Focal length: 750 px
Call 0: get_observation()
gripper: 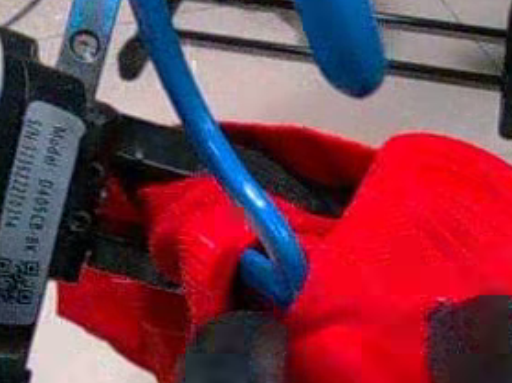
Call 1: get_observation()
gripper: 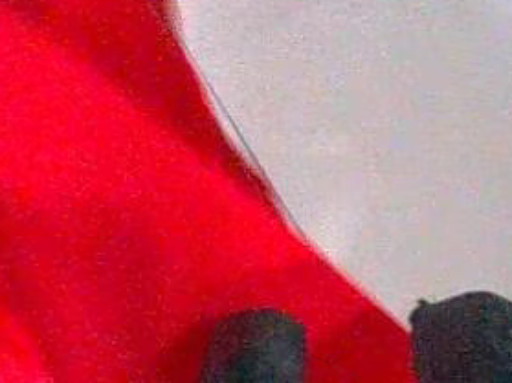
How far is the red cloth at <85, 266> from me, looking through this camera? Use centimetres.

The red cloth at <85, 266> has a depth from the camera of 10.4 cm.

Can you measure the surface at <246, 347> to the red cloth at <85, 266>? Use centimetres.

The 3D distance between the surface at <246, 347> and the red cloth at <85, 266> comes to 3.1 cm.

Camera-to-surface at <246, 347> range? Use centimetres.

The distance from the camera to the surface at <246, 347> is 8.4 cm.

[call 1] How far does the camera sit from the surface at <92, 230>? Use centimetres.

The camera's distance to the surface at <92, 230> comes out to 10.6 cm.

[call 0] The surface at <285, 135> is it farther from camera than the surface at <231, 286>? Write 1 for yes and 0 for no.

1

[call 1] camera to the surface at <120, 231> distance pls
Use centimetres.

Measured from the camera, the surface at <120, 231> is 10.7 cm away.

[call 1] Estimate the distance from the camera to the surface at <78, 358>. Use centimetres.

The surface at <78, 358> appears at a camera distance of 10.2 cm.

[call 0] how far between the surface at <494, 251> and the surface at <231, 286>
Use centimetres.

The Euclidean distance from the surface at <494, 251> to the surface at <231, 286> measures 4.5 cm.

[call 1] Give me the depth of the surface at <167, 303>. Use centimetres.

Relative to the camera, the surface at <167, 303> sits at a depth of 10.5 cm.

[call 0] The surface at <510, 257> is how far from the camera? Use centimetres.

From the lens, the surface at <510, 257> is about 12.2 cm away.

